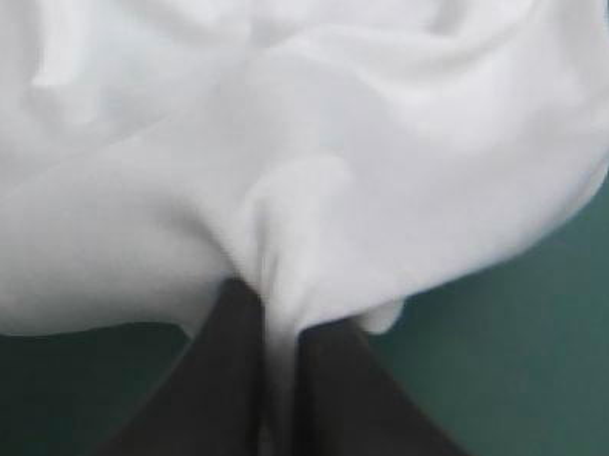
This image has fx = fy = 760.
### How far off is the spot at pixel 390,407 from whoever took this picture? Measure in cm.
8.7 cm

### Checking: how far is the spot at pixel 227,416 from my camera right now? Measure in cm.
8.3 cm

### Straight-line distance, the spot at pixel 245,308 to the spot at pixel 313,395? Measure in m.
0.022 m

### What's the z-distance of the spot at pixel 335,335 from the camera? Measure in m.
0.102 m

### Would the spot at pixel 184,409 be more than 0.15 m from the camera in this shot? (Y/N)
N

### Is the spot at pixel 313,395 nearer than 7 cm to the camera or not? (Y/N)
N

